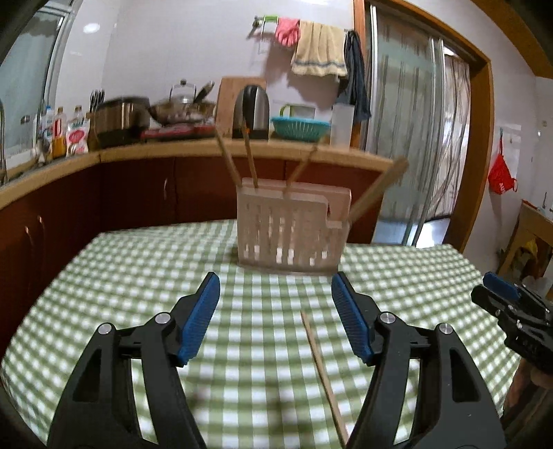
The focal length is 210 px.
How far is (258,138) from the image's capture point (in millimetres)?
766

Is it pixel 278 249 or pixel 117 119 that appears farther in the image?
pixel 117 119

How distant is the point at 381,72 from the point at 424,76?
0.441 metres

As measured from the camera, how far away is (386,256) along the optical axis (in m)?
0.436

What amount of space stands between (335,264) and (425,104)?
1.744 m

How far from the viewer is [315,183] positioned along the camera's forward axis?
26.49 inches

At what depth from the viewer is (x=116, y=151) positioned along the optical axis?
58.4 centimetres

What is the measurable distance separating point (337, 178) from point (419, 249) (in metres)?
0.344

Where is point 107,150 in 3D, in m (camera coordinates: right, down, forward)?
(-0.653, -0.281, 0.597)

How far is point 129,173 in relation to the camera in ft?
2.067

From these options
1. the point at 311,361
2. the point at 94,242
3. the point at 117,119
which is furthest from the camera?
the point at 117,119

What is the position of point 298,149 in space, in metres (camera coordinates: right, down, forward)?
(0.066, -0.221, 0.611)

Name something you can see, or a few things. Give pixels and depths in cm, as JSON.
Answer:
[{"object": "holder", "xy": [290, 228], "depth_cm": 32.4}]

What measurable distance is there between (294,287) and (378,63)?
66.66 inches

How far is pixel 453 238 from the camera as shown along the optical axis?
1.620 m

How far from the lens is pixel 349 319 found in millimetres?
86

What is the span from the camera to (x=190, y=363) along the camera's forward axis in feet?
0.626

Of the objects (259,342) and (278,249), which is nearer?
(259,342)
